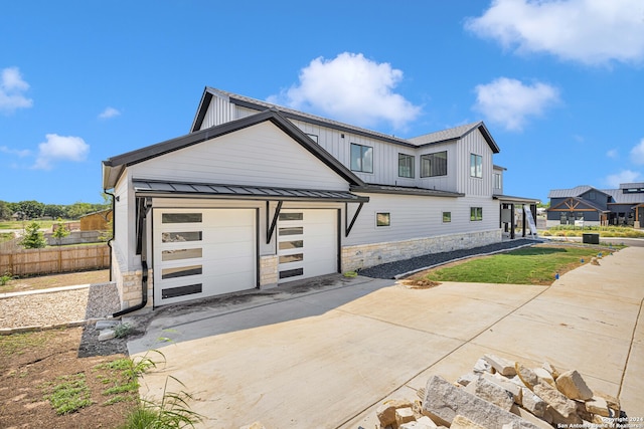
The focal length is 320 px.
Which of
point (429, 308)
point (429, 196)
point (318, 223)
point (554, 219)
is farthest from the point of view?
point (554, 219)

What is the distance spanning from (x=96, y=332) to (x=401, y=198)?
12.0m

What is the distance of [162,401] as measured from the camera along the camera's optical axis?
360 cm

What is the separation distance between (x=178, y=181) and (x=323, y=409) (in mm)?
6480

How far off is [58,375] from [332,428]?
4161mm

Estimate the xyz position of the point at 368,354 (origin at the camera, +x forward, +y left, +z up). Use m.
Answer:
(5.17, -0.77, -2.29)

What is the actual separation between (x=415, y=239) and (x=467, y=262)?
2.54m

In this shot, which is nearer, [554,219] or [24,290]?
[24,290]

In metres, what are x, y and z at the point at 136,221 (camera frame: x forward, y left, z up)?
(7.48, 4.40, -0.17)

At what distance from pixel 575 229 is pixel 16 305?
47868 millimetres

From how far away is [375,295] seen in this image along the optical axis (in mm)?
8977

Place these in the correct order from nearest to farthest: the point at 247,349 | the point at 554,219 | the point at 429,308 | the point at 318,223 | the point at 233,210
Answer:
the point at 247,349 < the point at 429,308 < the point at 233,210 < the point at 318,223 < the point at 554,219

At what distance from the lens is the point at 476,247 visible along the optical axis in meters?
20.0

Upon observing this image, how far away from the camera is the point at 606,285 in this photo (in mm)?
9711

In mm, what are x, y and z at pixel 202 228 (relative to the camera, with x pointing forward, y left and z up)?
(8516, 3219, -380)

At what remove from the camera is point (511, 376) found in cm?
398

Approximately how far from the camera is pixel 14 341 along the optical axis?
6004 mm

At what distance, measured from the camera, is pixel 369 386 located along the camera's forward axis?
4191 millimetres

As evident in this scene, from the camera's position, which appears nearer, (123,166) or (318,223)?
(123,166)

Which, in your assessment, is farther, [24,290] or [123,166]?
[24,290]

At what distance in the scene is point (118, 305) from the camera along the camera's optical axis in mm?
8148

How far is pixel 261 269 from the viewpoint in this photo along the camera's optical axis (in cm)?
958

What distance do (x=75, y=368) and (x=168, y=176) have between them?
4509 millimetres
